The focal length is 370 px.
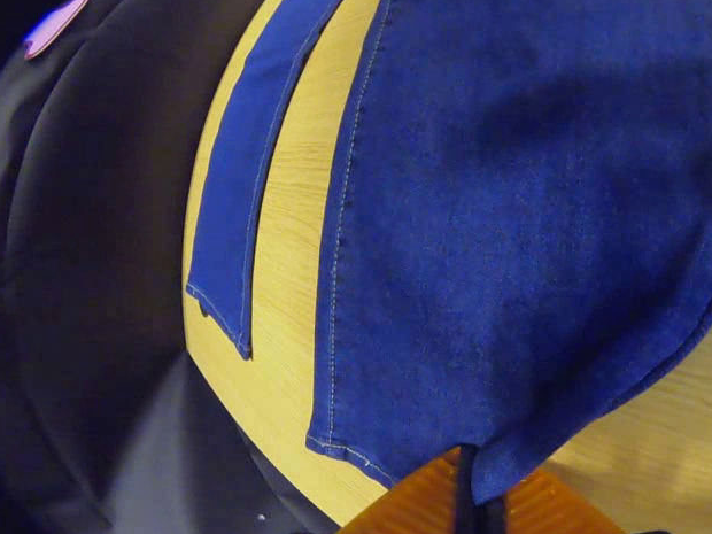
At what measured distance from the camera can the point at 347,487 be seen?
214 millimetres

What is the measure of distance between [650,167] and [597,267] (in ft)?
0.12

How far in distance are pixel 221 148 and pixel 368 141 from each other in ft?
0.85

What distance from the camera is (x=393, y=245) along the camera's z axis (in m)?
0.15

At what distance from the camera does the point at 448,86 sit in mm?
125

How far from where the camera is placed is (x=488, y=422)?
0.362ft

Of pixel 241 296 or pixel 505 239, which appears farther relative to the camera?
pixel 241 296

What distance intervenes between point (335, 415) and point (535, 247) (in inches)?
5.83

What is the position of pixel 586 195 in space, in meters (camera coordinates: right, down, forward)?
(0.062, -0.024, 0.085)

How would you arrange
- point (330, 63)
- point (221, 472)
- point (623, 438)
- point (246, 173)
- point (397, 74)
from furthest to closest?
point (221, 472) → point (246, 173) → point (330, 63) → point (397, 74) → point (623, 438)

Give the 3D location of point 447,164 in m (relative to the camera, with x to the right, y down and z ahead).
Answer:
(0.031, -0.042, 0.125)

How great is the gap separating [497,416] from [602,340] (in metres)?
0.05

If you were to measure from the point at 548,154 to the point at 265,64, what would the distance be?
0.30m

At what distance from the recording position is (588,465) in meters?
0.09

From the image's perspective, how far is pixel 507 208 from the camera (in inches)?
4.16

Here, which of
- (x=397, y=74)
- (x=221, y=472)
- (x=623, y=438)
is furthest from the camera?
(x=221, y=472)

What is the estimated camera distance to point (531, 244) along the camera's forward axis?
0.10 meters

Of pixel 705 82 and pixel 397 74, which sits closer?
pixel 705 82

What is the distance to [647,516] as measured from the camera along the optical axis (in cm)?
6.6

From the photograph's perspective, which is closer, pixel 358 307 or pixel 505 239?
pixel 505 239

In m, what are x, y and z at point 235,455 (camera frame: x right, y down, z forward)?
(-0.204, 0.299, 0.463)

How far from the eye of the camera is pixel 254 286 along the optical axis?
11.25 inches
